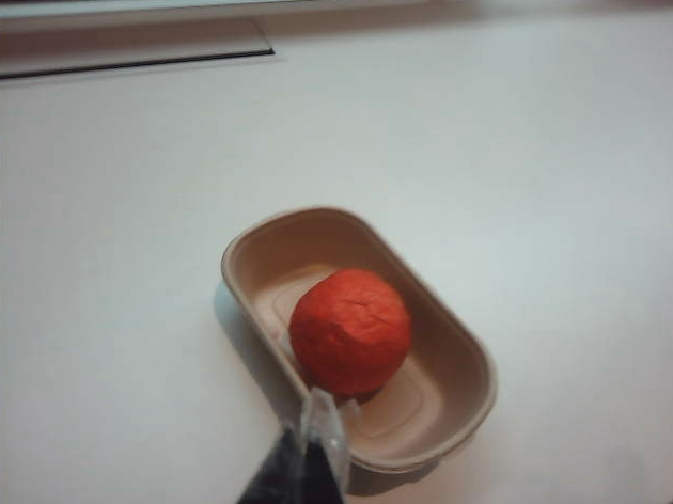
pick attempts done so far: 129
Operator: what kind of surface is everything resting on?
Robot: a plain white surface
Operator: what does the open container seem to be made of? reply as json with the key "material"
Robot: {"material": "moulded pulp or cardboard"}
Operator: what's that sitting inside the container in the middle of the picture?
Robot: it's a round, wrinkled reddish-orange thing that looks like a ball or a fruit.
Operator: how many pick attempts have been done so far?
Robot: 129 pick attempts have been done so far.
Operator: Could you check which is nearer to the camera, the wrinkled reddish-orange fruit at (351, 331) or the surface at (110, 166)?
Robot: the wrinkled reddish-orange fruit at (351, 331)
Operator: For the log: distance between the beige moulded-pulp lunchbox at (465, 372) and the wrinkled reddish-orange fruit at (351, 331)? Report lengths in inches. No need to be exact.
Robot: 3 inches
